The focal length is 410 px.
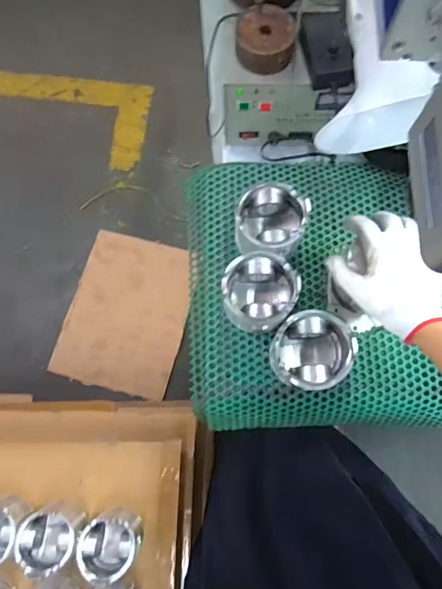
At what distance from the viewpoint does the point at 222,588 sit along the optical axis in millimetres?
535

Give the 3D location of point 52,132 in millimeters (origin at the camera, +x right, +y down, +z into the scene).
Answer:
(-662, -639, 1651)

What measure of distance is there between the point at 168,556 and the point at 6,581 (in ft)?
0.945

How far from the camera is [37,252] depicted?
1.435m

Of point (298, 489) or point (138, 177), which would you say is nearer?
point (298, 489)

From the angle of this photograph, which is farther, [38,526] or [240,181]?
[38,526]

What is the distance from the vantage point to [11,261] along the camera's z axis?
1418 millimetres

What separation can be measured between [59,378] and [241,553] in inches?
36.59

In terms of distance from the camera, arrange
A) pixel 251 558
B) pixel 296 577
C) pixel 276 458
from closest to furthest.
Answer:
pixel 296 577 < pixel 251 558 < pixel 276 458

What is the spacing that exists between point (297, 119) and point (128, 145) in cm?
108.1

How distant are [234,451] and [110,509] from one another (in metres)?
0.239

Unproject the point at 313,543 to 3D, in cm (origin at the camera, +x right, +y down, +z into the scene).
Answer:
(10.7, 28.5, 47.7)

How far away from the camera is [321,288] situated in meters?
0.577

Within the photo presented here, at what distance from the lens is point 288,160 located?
64.9 cm

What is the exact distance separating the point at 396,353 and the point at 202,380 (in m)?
0.265

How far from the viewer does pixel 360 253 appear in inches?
18.86

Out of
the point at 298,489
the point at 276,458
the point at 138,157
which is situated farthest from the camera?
the point at 138,157

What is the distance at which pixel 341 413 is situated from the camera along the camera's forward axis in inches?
22.07

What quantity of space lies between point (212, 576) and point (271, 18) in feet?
2.406

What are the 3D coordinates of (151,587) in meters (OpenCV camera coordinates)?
(-0.117, 0.499, 0.728)

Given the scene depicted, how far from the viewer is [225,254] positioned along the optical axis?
0.593 metres

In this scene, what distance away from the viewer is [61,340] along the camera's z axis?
1.349 m

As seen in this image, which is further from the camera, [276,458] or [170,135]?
[170,135]
